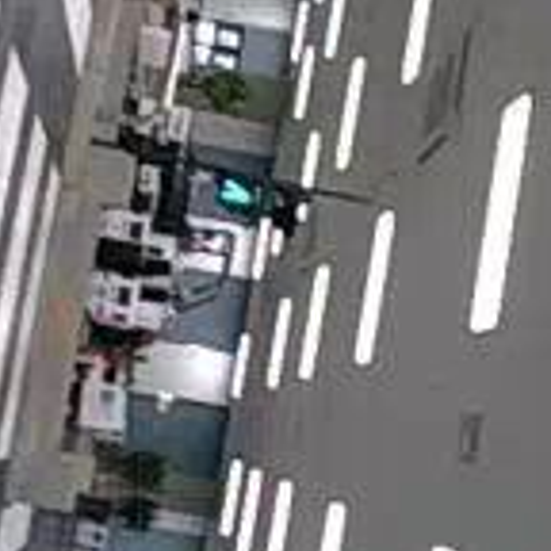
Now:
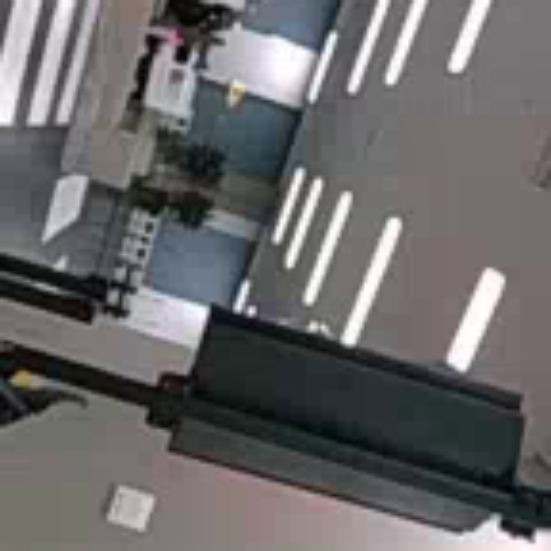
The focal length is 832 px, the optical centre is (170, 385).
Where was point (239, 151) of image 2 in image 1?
[176, 451]
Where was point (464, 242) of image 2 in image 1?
[408, 521]
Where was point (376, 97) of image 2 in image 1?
[296, 391]
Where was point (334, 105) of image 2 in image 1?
[258, 400]
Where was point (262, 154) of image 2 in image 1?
[198, 451]
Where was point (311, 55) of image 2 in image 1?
[229, 357]
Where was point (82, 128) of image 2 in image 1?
[22, 458]
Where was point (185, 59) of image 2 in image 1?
[113, 379]
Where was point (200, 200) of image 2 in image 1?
[145, 504]
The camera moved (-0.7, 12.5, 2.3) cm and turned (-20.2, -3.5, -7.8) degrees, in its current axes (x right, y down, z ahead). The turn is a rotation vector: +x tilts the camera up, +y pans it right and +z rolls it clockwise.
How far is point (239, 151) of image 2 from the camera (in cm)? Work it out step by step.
In image 1: (176, 451)
Lens distortion: small
With the camera's turn undone = (176, 451) rotated by (20.2, 3.5, 7.8) degrees = (240, 156)
Parallax in y = 156 - 151 = 5 px, too small to triangulate
Estimated depth ≈ 965.6 cm
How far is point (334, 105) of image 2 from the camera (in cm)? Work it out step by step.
In image 1: (258, 400)
Lens distortion: small
With the camera's turn undone = (258, 400) rotated by (20.2, 3.5, 7.8) degrees = (335, 112)
Parallax in y = 112 - 105 = 7 px, too small to triangulate
Estimated depth ≈ 914.8 cm
